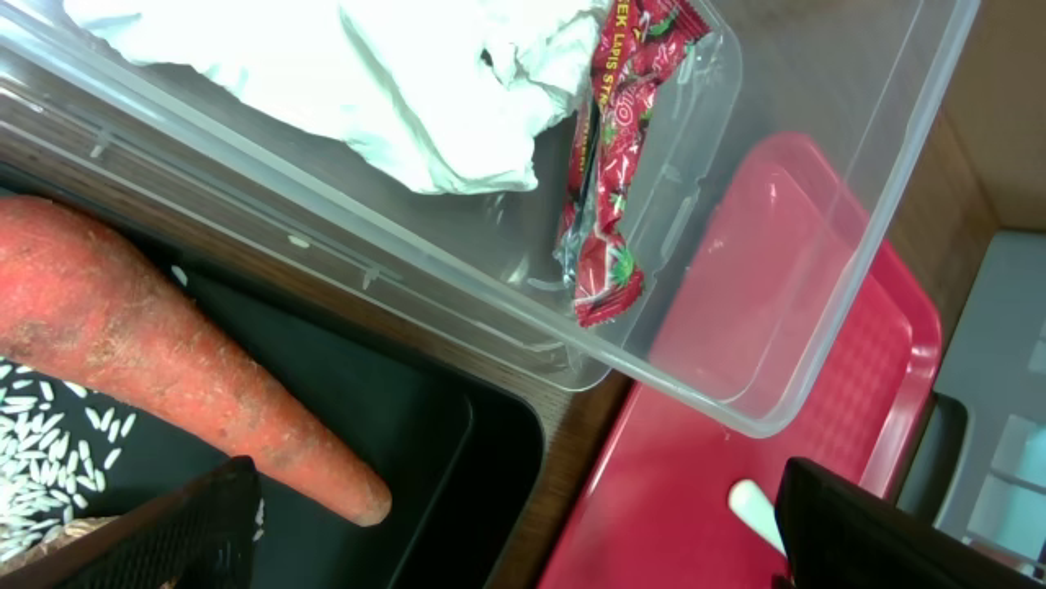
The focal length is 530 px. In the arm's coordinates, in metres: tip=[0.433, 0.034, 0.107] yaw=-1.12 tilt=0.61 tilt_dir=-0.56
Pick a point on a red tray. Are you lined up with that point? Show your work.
Red tray: at (656, 534)
Spot straight below the gripper: (362, 348)
Gap right in the picture ≈ 0.158 m
Gap up in the picture ≈ -0.125 m
Picture right, in the arm's axes = (cos(yaw), sin(yaw)) = (cos(-1.12), sin(-1.12)) = (0.436, -0.900)
Picture up, in the arm's axes = (-sin(yaw), cos(yaw)) = (0.900, 0.436)
Move = gap right * picture right + gap up * picture up = 0.158 * (0.436, -0.900) + (-0.125) * (0.900, 0.436) = (-0.044, -0.197) m
New position = tip + move = (0.433, 0.034) + (-0.044, -0.197) = (0.389, -0.163) m
Length of the move = sqrt((-0.044)^2 + (-0.197)^2) = 0.202 m
Lined up (within 0.02 m)? 0.202 >= 0.02, so no
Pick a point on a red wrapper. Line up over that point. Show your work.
Red wrapper: at (641, 56)
Spot straight below the gripper: (362, 348)
Gap right in the picture ≈ 0.096 m
Gap up in the picture ≈ 0.107 m
Picture right, in the arm's axes = (cos(yaw), sin(yaw)) = (cos(-1.12), sin(-1.12)) = (0.436, -0.900)
Picture up, in the arm's axes = (-sin(yaw), cos(yaw)) = (0.900, 0.436)
Move = gap right * picture right + gap up * picture up = 0.096 * (0.436, -0.900) + 0.107 * (0.900, 0.436) = (0.138, -0.040) m
New position = tip + move = (0.433, 0.034) + (0.138, -0.040) = (0.571, -0.006) m
Length of the move = sqrt(0.138^2 + (-0.040)^2) = 0.144 m
Lined up before the move (within 0.02 m)? 0.144 >= 0.02, so no
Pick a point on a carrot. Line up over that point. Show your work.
Carrot: at (103, 326)
Spot straight below the gripper: (362, 348)
Gap right in the picture ≈ -0.069 m
Gap up in the picture ≈ 0.021 m
Picture right, in the arm's axes = (cos(yaw), sin(yaw)) = (cos(-1.12), sin(-1.12)) = (0.436, -0.900)
Picture up, in the arm's axes = (-sin(yaw), cos(yaw)) = (0.900, 0.436)
Move = gap right * picture right + gap up * picture up = -0.069 * (0.436, -0.900) + 0.021 * (0.900, 0.436) = (-0.011, 0.071) m
New position = tip + move = (0.433, 0.034) + (-0.011, 0.071) = (0.422, 0.105) m
Length of the move = sqrt((-0.011)^2 + 0.071^2) = 0.072 m
Lined up before the move (within 0.02 m)? 0.072 >= 0.02, so no
